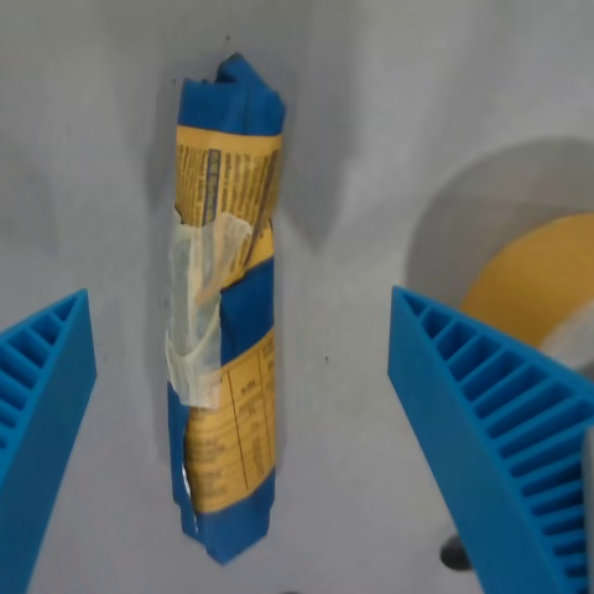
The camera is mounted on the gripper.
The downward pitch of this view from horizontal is 68 degrees.
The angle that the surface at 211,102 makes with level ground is 55 degrees.
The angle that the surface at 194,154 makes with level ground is 58 degrees.
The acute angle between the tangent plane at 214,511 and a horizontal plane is 14 degrees.
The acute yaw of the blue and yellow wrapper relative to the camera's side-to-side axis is 89 degrees.
